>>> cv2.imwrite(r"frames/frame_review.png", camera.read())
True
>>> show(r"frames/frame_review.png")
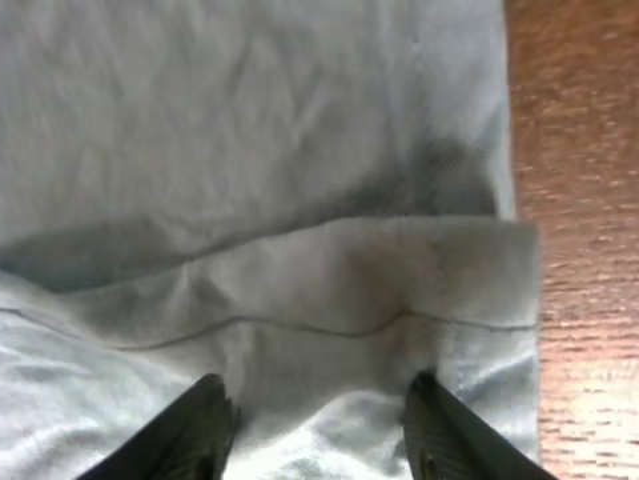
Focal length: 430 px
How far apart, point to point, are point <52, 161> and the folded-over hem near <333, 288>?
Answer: 8 centimeters.
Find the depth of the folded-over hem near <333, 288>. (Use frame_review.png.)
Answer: 10 centimeters.
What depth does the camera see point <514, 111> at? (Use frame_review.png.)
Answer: 8 centimeters.
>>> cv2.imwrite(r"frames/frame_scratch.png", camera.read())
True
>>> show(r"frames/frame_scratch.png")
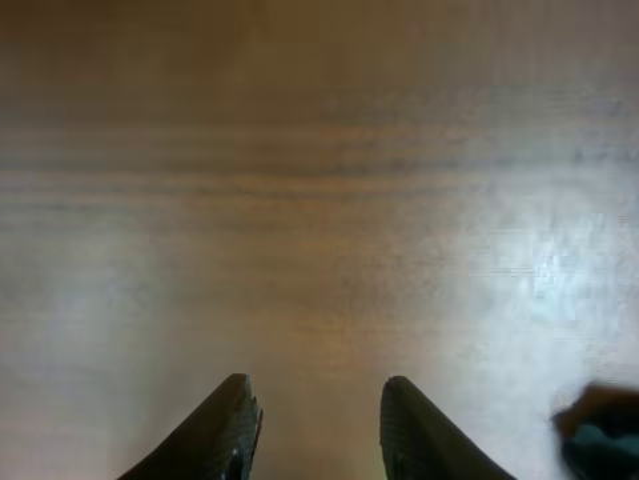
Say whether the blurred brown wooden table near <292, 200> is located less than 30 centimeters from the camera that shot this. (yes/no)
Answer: Yes.
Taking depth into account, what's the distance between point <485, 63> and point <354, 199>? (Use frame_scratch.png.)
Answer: 6 centimeters.
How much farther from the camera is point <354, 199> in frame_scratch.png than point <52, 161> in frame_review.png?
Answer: 6 centimeters.
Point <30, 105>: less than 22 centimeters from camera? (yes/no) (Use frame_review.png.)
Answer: Yes.
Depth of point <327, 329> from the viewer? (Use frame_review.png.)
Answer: 10 centimeters.
